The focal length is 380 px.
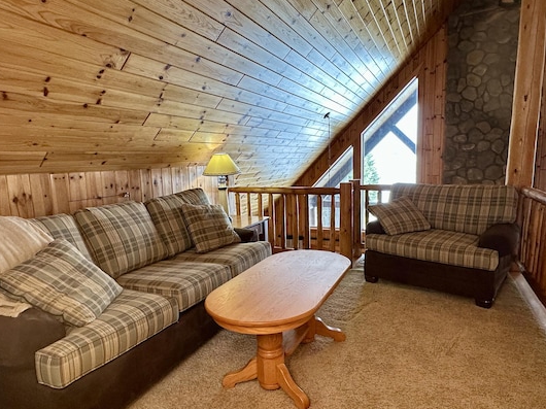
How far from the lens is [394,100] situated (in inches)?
219

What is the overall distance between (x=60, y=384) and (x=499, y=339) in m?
2.37

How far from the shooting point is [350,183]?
377 centimetres

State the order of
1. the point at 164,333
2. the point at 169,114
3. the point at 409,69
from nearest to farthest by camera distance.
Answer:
1. the point at 164,333
2. the point at 169,114
3. the point at 409,69

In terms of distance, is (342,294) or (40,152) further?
(342,294)

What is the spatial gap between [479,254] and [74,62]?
2.85 meters

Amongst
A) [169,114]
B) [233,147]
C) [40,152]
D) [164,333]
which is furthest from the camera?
[233,147]

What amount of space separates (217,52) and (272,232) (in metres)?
2.43

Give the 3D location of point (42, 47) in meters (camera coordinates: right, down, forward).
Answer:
(-1.05, -0.71, 1.76)

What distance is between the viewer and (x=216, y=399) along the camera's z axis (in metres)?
1.84

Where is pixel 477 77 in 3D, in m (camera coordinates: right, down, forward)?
(2.78, -1.72, 5.04)

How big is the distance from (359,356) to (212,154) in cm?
257

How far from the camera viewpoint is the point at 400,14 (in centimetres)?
374

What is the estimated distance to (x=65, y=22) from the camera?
1.70 m

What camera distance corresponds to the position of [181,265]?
8.60 ft

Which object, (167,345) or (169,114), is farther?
(169,114)

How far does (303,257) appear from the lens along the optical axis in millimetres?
2595

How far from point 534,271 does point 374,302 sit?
135 centimetres

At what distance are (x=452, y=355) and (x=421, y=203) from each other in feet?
5.49

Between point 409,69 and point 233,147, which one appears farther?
point 409,69

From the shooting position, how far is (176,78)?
2.54m

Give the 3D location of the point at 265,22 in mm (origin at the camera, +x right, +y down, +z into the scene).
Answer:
(-48, -1196, 2488)

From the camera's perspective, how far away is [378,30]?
12.1 feet
